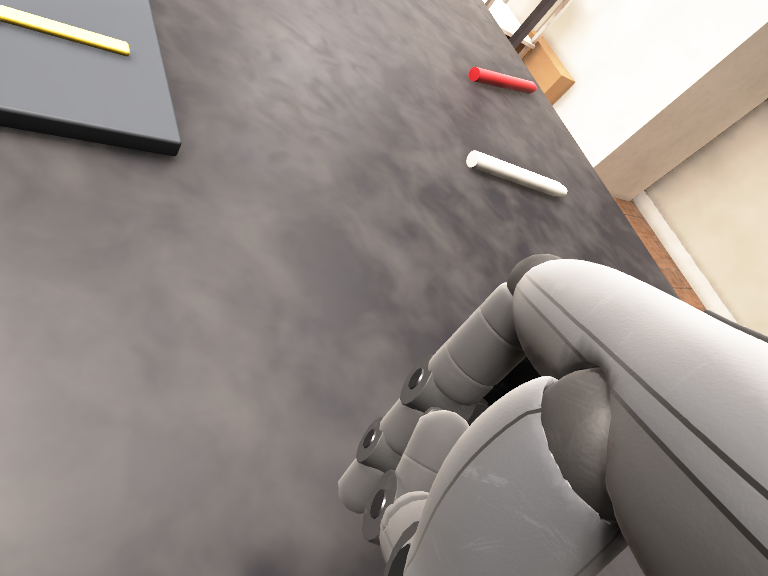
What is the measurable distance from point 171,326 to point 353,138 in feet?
0.75

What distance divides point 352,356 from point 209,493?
0.10 meters

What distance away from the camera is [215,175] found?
29.9 centimetres

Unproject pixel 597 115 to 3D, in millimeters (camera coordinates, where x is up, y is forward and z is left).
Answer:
(915, 2744, -1133)

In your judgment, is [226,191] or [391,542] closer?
[391,542]

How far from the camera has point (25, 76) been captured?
0.809ft

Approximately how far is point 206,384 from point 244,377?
0.02m

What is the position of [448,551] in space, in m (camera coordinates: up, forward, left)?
(-0.046, 0.090, -0.011)

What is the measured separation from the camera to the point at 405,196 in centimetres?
40.1

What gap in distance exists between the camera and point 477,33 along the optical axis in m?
0.74

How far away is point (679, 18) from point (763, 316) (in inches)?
63.84

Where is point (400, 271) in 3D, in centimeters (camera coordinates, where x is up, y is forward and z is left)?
(1.1, 34.7, -1.1)

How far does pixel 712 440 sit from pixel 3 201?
262 mm

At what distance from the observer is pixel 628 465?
6.9cm

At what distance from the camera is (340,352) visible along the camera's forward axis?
0.28 metres

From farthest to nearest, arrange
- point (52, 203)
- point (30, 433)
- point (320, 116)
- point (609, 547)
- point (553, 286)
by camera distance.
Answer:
point (320, 116), point (52, 203), point (30, 433), point (553, 286), point (609, 547)

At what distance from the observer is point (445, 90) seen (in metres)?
0.56

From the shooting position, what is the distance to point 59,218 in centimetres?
23.0

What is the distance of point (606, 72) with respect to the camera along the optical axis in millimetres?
2710

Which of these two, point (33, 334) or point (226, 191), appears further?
point (226, 191)

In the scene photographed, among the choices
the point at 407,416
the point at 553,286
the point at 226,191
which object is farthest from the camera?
the point at 226,191

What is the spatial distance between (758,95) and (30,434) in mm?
3413
